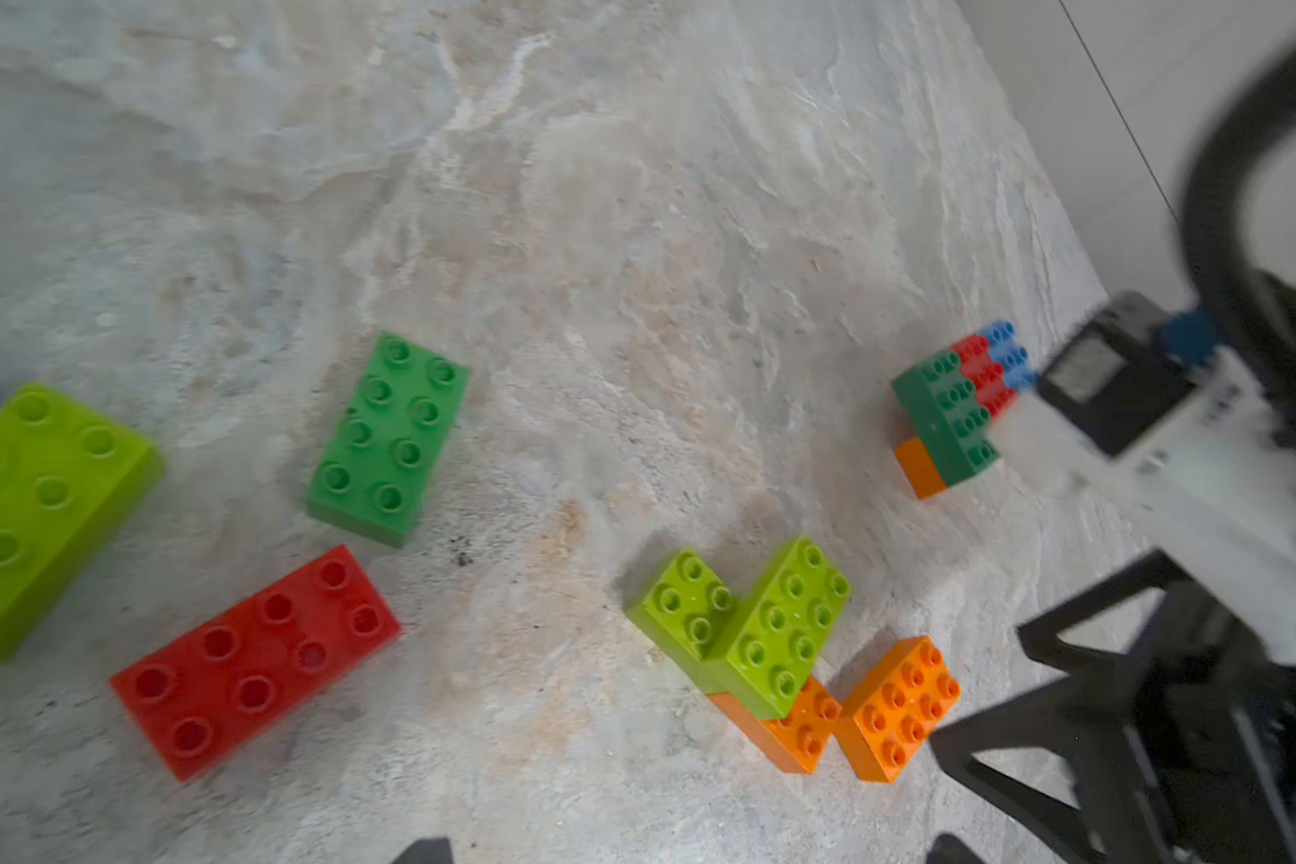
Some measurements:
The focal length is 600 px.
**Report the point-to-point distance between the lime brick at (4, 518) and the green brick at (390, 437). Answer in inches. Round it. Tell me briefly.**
About 4 in, straight-line.

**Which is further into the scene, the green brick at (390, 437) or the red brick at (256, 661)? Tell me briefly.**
The green brick, I'd say.

